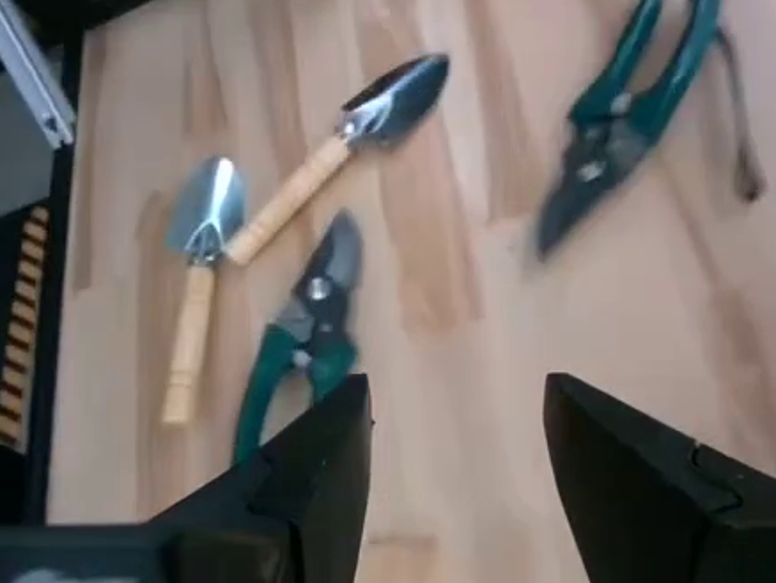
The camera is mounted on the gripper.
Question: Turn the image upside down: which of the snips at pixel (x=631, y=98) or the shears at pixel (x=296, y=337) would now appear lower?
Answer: the snips

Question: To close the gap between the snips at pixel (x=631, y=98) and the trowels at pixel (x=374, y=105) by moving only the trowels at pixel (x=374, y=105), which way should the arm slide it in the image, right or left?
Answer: right

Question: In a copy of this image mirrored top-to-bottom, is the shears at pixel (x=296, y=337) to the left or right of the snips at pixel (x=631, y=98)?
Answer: left

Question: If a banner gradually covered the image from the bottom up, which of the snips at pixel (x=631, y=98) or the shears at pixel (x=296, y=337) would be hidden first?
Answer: the shears

